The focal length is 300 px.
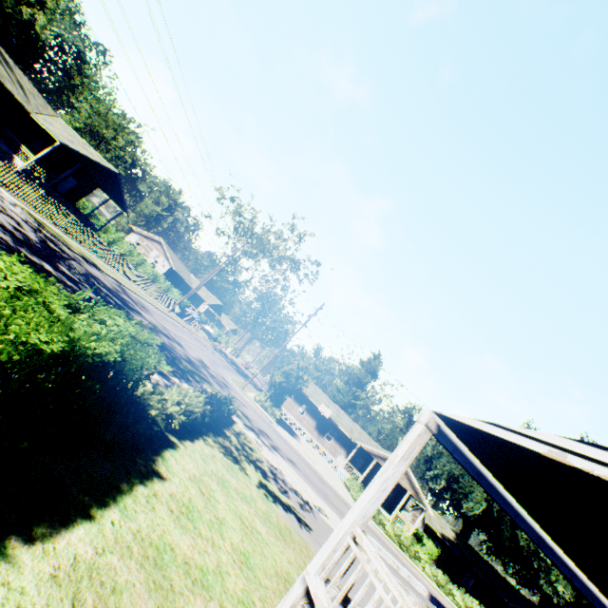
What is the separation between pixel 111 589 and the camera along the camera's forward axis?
3295mm

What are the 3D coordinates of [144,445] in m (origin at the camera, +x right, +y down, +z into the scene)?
(-3.32, 2.94, 6.34)

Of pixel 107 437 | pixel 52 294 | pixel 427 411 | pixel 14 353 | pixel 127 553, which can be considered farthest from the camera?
pixel 427 411

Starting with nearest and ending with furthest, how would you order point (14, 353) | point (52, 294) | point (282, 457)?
1. point (14, 353)
2. point (52, 294)
3. point (282, 457)

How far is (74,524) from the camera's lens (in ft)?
11.7

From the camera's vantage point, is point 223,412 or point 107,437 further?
point 223,412

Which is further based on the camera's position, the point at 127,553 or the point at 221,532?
the point at 221,532

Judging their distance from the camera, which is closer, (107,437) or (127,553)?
(127,553)

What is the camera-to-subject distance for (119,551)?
148 inches

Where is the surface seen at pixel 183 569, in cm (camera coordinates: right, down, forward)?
(-173, 382, 437)

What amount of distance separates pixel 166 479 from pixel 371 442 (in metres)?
44.3

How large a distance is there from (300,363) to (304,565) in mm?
23060

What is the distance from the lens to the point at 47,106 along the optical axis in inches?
1227

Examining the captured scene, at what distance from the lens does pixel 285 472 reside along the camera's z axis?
14.8 meters

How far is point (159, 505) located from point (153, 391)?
2.30 meters

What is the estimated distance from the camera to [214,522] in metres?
6.07

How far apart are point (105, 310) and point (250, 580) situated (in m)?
5.33

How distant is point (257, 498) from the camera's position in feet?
29.8

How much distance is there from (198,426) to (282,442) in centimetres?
1463

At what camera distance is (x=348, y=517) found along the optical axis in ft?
17.4

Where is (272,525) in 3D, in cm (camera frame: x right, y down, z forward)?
(-86, 603, 826)

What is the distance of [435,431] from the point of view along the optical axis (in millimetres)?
5699

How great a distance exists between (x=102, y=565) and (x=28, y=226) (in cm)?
1583
